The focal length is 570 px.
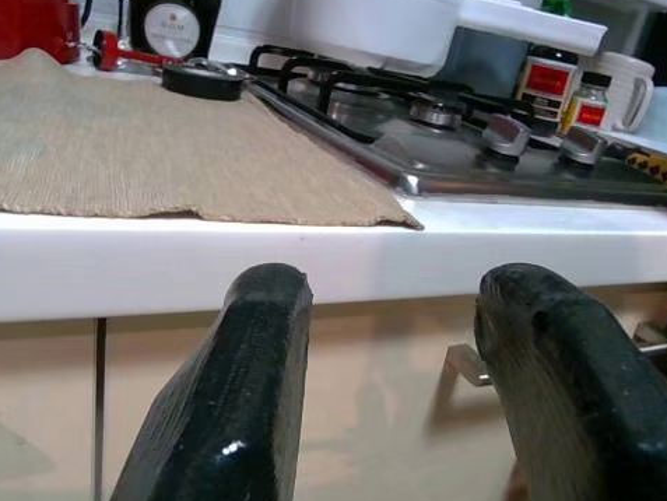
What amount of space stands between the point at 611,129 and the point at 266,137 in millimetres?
628

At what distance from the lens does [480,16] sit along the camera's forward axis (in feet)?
2.094

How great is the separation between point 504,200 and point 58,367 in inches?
10.12

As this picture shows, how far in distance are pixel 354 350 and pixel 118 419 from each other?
11.7cm

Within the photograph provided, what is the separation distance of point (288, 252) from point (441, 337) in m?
0.125

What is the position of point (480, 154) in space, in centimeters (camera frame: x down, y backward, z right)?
(-6.6, -38.2, 10.0)

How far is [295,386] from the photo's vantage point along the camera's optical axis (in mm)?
73

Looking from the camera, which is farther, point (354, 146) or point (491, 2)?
point (491, 2)

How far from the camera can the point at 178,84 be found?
1.611 feet

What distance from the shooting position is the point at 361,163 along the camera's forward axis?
359mm

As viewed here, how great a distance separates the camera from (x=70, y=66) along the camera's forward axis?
518 millimetres

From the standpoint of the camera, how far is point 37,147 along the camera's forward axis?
260 millimetres

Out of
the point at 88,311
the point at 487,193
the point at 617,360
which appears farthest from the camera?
the point at 487,193

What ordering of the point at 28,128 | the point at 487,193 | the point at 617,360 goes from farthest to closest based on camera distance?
the point at 487,193 → the point at 28,128 → the point at 617,360

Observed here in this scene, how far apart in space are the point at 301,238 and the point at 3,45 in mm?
378

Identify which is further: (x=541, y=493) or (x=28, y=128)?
(x=28, y=128)

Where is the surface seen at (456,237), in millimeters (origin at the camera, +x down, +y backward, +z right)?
(-7, -276, 60)

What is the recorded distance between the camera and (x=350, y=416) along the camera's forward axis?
0.319m

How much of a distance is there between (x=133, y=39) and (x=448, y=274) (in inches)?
19.01

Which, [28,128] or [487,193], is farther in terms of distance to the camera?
[487,193]

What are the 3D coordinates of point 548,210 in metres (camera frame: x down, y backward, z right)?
(-0.025, -0.346, 0.134)

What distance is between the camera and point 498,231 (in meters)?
0.288

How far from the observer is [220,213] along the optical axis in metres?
0.229
